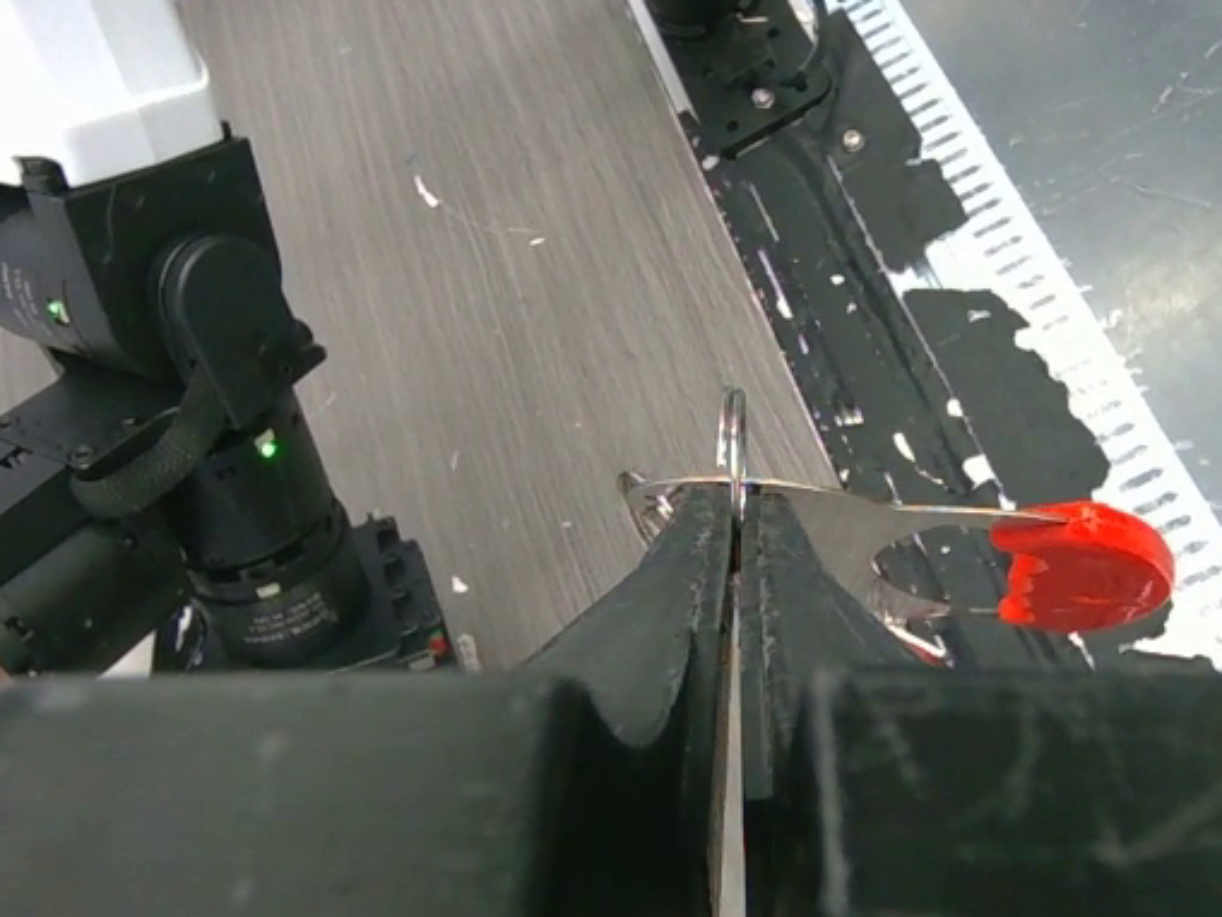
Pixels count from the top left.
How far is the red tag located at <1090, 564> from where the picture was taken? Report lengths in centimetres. 17.0 cm from the camera.
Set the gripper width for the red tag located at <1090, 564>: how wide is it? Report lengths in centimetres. About 2.6 cm, judging by the image.
